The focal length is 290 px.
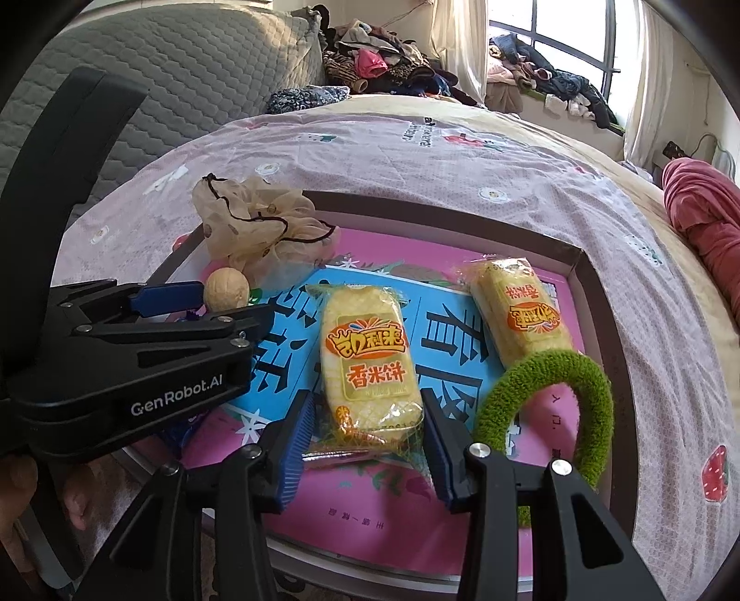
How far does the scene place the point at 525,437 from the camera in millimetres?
119

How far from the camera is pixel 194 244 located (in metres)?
0.188

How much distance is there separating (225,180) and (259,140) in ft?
1.142

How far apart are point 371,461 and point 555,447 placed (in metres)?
0.095

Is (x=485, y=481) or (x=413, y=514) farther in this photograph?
(x=413, y=514)

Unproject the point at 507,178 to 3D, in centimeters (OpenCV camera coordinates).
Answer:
(17.7, -18.2, 29.3)

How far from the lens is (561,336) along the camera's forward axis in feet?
0.409

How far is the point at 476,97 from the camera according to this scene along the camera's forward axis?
1.428 metres

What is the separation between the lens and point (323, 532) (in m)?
0.095

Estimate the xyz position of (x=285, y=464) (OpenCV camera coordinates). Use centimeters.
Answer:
(-2.4, 4.1, 7.3)

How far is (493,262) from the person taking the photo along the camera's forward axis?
160 millimetres

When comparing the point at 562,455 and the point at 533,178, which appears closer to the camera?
the point at 562,455

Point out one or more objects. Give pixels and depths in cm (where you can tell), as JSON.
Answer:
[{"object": "yellow rice cracker packet", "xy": [366, 361], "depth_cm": 11.5}, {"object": "green fuzzy hoop", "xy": [546, 407]}, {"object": "shallow tray", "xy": [597, 296], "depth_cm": 14.9}]

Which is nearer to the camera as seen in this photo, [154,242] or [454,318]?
[454,318]

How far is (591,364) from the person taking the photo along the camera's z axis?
9.5 centimetres

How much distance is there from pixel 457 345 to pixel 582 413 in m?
0.080

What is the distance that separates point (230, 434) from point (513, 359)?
148 millimetres

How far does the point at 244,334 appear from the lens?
122 mm
